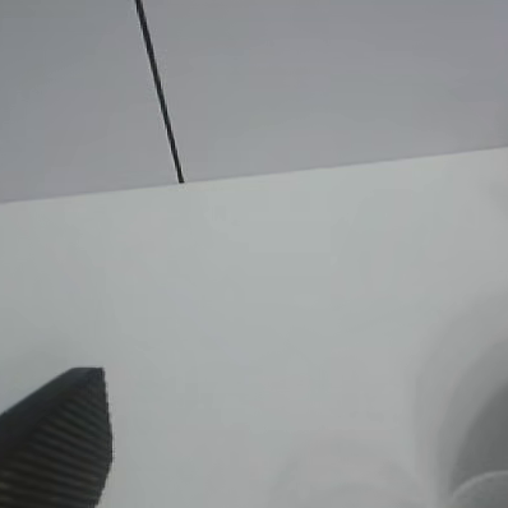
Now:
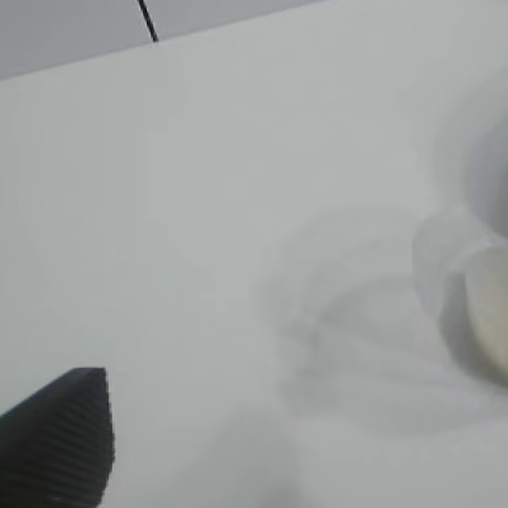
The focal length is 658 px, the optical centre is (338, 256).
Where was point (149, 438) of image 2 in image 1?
out of view
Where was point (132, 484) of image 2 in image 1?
out of view
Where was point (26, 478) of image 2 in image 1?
on the gripper
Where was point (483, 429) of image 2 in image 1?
out of view
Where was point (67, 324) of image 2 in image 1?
out of view
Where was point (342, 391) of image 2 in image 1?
out of view
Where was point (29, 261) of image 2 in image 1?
hidden
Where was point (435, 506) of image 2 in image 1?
out of view
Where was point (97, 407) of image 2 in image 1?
on the gripper
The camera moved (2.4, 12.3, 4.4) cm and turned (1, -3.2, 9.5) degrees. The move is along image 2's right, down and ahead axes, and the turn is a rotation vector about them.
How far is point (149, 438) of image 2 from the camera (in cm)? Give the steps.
Same point in image 1: out of view, so can't triangulate
Depth ≈ 23.8 cm
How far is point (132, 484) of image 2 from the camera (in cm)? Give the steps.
Same point in image 1: out of view, so can't triangulate
Depth ≈ 22.7 cm
